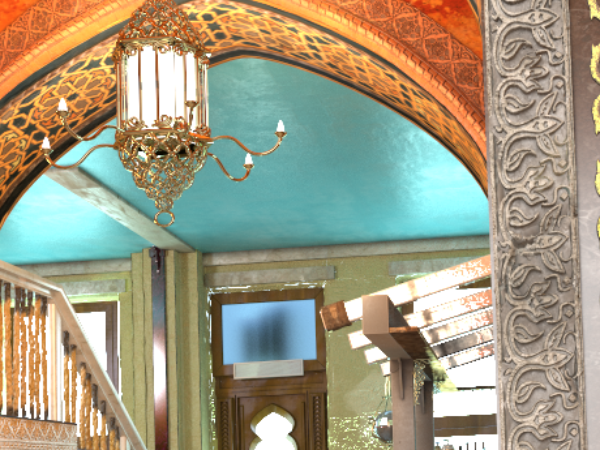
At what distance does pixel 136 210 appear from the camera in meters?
12.5

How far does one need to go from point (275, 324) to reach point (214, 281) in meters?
0.97

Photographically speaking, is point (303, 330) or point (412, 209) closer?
point (412, 209)

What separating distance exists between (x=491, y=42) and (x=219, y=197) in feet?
29.6

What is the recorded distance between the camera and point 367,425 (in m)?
14.1

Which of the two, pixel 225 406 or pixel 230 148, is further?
pixel 225 406

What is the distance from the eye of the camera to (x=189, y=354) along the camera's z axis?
14371 millimetres

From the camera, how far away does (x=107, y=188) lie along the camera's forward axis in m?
11.7

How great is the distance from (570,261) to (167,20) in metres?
3.35

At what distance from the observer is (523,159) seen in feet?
10.4

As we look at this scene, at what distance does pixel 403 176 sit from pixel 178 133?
5.96 m

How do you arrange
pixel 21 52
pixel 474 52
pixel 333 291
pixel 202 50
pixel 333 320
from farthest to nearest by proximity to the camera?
pixel 333 291 → pixel 333 320 → pixel 21 52 → pixel 474 52 → pixel 202 50

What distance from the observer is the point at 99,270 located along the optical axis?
15.1 m

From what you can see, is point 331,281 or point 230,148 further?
point 331,281

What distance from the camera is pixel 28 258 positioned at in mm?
14974

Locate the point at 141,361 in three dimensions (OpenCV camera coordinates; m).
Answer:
(-1.99, 1.76, 14.47)

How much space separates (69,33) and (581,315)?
4816 mm

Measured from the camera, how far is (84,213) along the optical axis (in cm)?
1272

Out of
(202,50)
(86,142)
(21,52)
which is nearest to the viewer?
(202,50)

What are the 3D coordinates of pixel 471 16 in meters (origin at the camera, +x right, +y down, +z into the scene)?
(0.99, -1.21, 6.77)

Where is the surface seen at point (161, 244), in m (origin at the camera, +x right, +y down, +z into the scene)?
(-1.69, 0.27, 14.15)

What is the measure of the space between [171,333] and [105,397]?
3.89 m

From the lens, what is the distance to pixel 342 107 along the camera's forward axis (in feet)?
31.0
